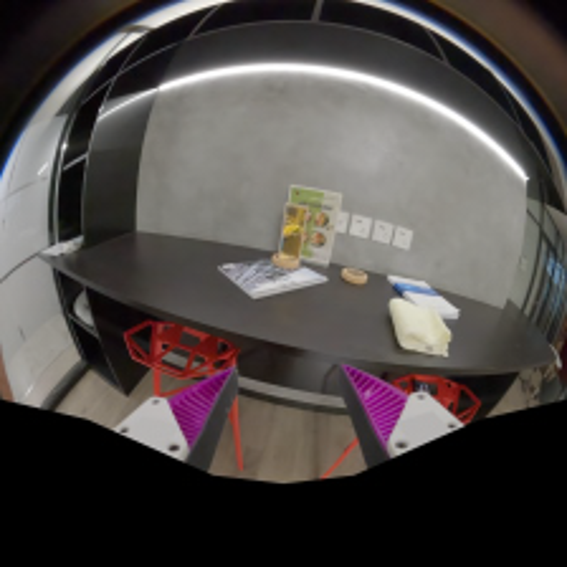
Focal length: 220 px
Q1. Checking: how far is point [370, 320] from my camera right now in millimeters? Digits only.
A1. 559

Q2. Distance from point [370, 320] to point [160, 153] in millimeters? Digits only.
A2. 1245

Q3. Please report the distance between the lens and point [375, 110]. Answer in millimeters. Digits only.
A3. 684

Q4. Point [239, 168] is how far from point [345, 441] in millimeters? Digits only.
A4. 1646

